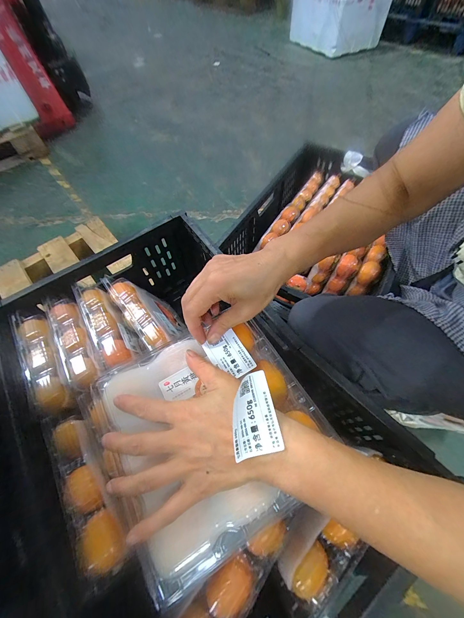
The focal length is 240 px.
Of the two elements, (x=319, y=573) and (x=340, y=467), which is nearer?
(x=340, y=467)

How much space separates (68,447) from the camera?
0.32 metres

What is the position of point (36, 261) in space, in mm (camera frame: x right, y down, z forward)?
(-630, -152, 786)

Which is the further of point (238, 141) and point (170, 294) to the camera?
point (238, 141)

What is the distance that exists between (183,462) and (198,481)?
0.02m

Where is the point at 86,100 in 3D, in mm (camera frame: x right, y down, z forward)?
(-918, -1318, 1542)

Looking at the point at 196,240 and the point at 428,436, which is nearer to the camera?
the point at 196,240

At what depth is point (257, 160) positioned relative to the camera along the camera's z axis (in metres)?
1.25

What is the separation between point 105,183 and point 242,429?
4.504 feet

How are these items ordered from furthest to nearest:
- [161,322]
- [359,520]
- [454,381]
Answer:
[161,322] → [454,381] → [359,520]

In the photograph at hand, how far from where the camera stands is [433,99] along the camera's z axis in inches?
60.99

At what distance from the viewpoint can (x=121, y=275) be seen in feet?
1.73

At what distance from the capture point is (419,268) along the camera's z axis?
547mm

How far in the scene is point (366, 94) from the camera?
59.54 inches

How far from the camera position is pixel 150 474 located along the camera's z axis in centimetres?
20.1

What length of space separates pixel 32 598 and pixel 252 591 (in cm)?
22.1

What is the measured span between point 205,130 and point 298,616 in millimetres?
1757

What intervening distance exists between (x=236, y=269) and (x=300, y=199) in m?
0.67

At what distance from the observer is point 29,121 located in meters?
1.33

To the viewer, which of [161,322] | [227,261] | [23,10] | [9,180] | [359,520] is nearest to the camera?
[359,520]

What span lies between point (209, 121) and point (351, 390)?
1664mm

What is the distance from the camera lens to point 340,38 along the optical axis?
1.79m

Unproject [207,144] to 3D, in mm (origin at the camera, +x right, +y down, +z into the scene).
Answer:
(-130, -884, 1315)
